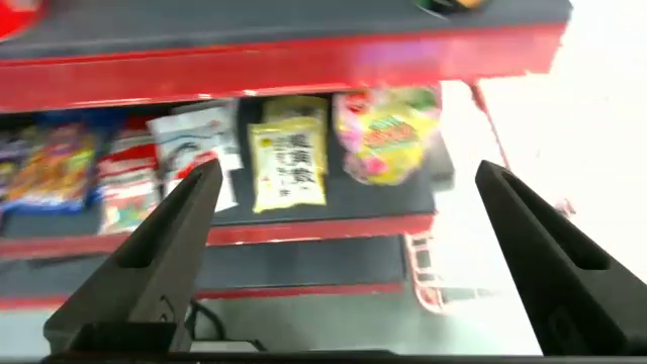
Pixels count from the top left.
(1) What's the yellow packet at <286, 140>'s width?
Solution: roughly 13 centimetres
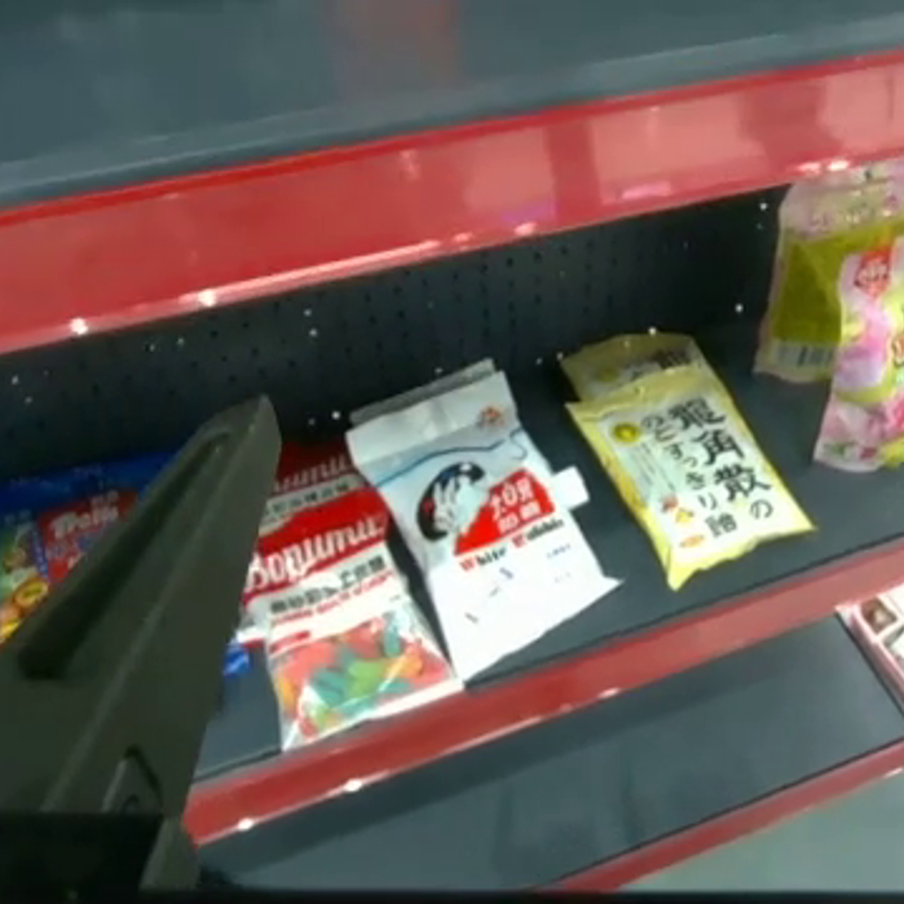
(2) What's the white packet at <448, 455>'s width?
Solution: roughly 12 centimetres
